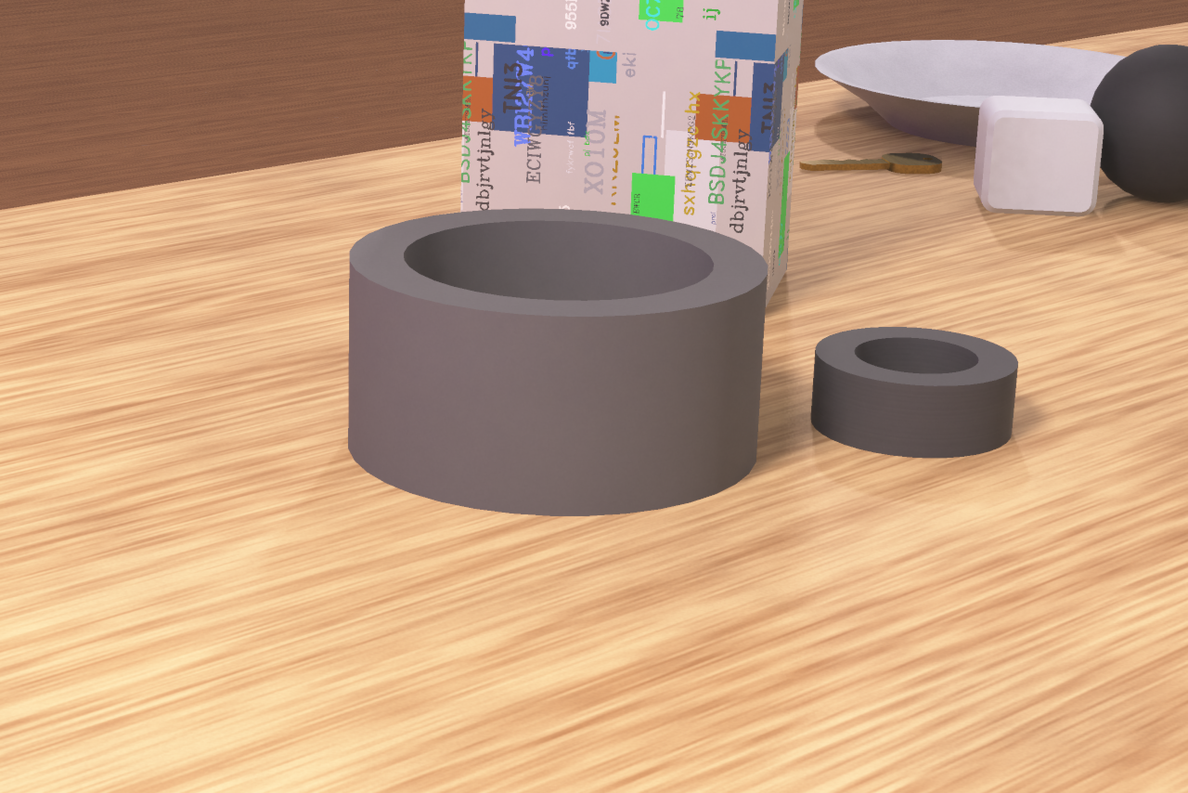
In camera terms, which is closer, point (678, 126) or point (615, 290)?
point (615, 290)

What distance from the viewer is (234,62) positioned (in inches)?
171.29

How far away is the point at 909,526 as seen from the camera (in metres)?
0.58

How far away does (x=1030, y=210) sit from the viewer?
2.870 feet

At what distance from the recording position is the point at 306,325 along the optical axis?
71.4 centimetres

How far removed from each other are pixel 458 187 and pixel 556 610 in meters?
0.39

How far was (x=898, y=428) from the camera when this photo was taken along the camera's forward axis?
24.44 inches

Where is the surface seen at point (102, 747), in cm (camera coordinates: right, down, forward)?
(-9.0, 6.4, 45.2)

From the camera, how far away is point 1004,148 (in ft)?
2.85

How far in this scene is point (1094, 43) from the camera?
1.23 m

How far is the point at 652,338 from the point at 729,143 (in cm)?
16.8

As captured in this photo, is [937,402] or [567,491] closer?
[567,491]

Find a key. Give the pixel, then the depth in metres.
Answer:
(886, 162), 0.936 metres

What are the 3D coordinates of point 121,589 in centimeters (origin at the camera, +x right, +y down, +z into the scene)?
(-10.0, 4.1, 52.3)

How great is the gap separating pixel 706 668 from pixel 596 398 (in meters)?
0.09

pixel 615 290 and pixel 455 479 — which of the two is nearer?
pixel 455 479

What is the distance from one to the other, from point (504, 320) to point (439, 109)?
11.498ft

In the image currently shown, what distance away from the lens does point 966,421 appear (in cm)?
62.2
